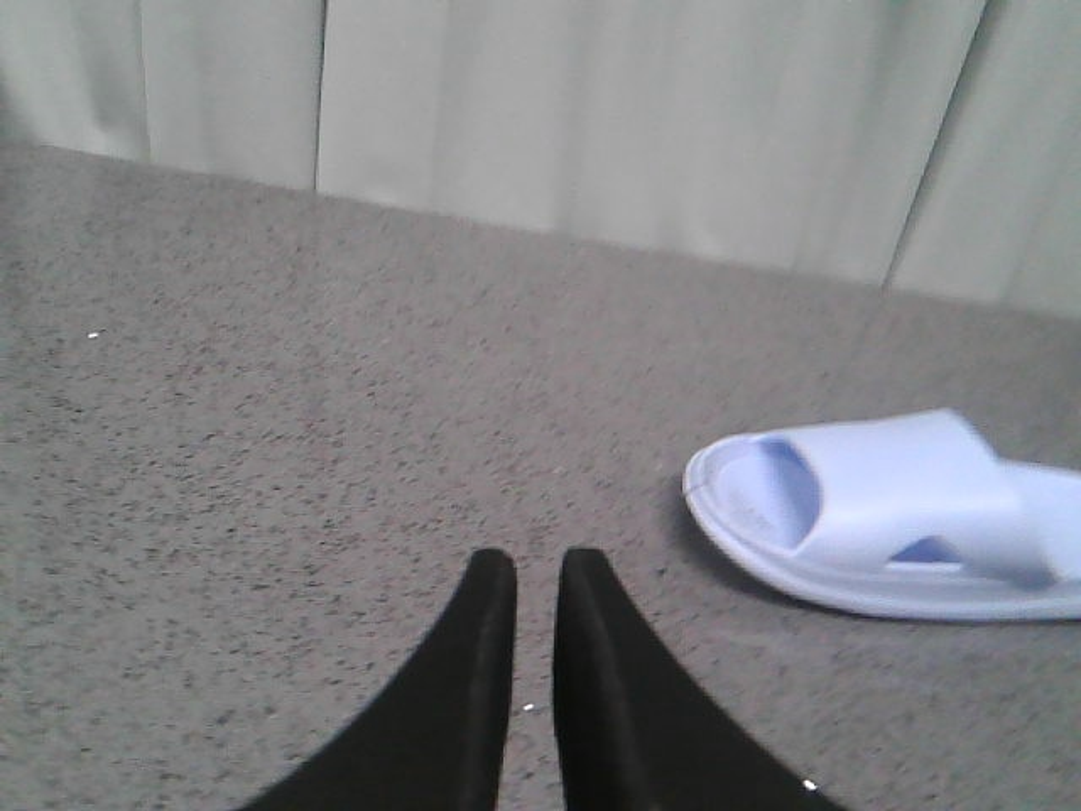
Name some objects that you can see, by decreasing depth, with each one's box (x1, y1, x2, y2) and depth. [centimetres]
1. white curtain: [0, 0, 1081, 316], 58.5 cm
2. white slide sandal: [684, 411, 1081, 620], 33.4 cm

